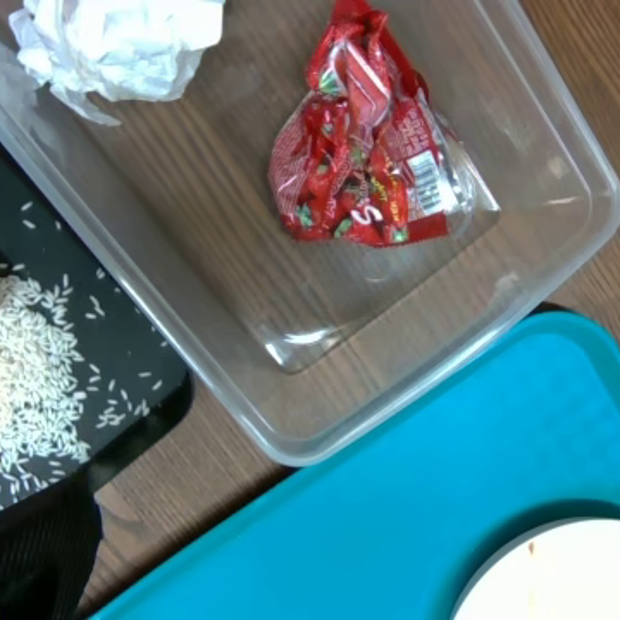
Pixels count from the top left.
In this image, how far are the gripper's fingertips from the shiny red snack wrapper at (x=360, y=178)? Round it. Roughly 22cm.
